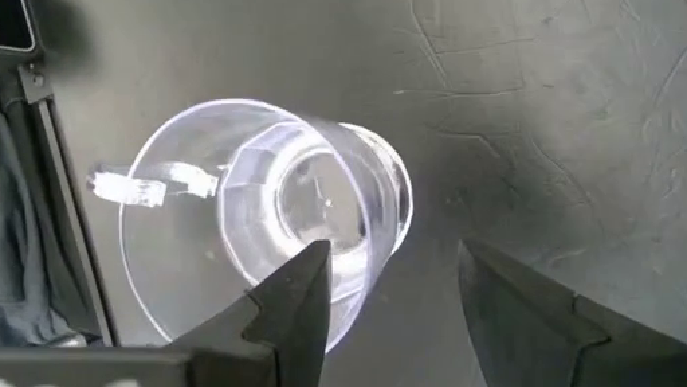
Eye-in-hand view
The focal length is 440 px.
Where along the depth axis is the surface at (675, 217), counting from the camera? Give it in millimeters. Around 154 mm
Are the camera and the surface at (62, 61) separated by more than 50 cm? No
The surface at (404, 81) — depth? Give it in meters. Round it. Around 0.18 m
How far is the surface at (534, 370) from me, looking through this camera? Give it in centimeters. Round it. Around 7 cm
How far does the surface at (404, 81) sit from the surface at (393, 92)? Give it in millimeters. Around 6 mm
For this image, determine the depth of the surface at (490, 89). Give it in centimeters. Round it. Around 17 cm
